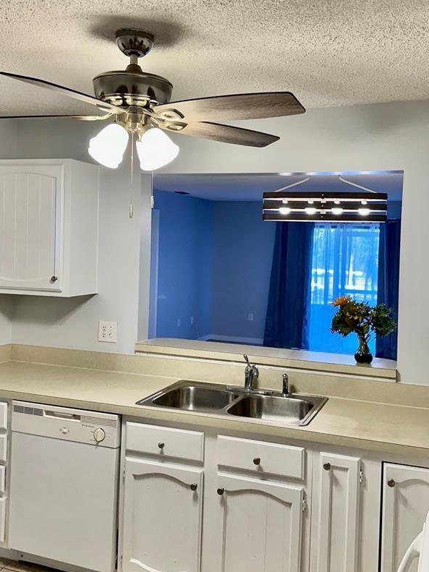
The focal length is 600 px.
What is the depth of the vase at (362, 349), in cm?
308.2
